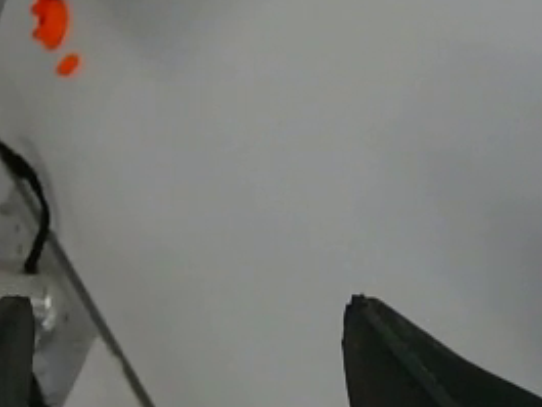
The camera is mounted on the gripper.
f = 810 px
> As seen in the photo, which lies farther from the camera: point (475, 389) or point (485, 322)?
Point (485, 322) lies farther out.
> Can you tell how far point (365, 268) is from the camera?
428 mm.
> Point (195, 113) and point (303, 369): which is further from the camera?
The more distant is point (195, 113).
